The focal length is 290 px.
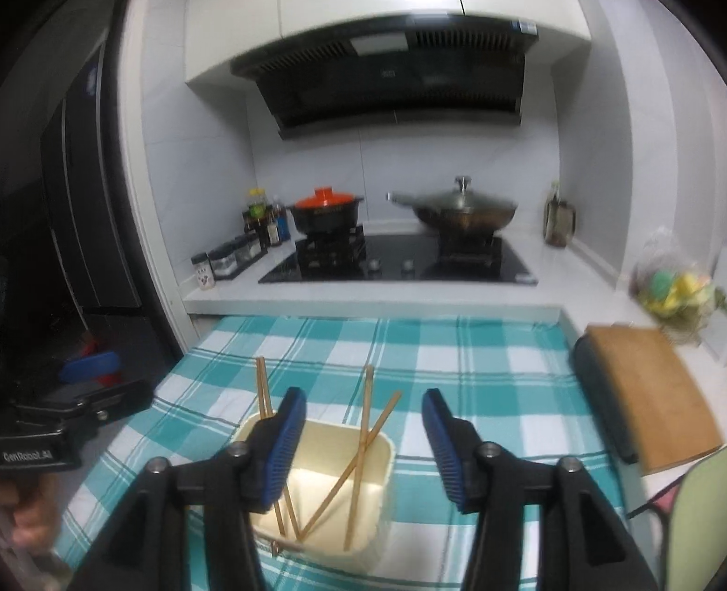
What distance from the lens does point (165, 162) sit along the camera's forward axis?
2.110 feet

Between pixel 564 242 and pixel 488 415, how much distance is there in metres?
0.799

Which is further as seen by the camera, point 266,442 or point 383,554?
point 383,554

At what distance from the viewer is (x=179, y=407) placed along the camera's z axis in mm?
438

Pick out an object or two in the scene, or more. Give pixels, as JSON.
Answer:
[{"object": "container", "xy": [367, 517]}, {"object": "wooden cutting board", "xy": [647, 391]}]

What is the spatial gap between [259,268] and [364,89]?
2.281 feet

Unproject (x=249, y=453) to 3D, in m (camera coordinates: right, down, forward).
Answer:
(-0.035, 0.048, 0.074)

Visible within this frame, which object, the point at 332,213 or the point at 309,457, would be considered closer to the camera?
the point at 309,457

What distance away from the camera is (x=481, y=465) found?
0.232 feet

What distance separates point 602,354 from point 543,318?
0.205 meters

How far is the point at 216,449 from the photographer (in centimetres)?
35.8

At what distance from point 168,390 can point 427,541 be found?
55.9cm

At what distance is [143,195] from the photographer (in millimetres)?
581

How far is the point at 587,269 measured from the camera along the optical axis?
26.43 inches

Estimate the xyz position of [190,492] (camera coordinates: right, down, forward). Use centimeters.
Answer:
(-5.2, 5.8, 5.9)

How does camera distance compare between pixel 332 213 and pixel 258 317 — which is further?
pixel 332 213

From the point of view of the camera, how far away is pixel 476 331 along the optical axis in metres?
0.564

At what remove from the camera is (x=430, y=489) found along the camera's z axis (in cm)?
28.4
